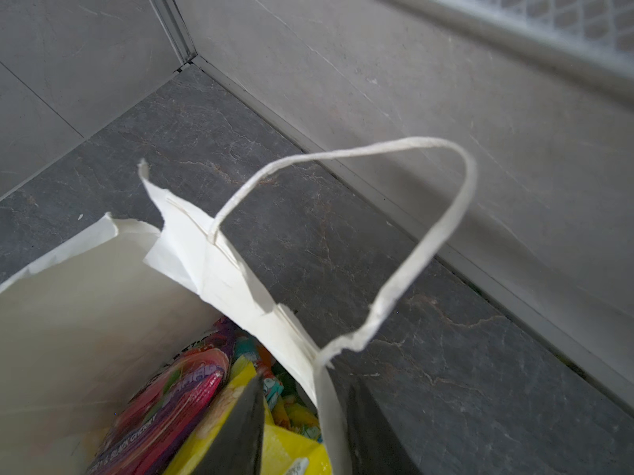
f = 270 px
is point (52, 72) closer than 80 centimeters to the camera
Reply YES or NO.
YES

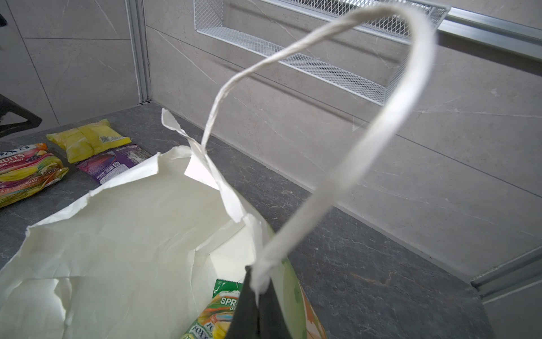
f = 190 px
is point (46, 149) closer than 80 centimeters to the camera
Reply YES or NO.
YES

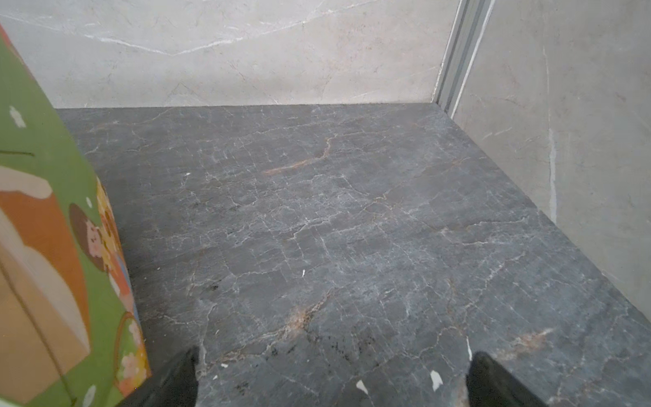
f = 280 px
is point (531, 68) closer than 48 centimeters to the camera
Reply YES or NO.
YES

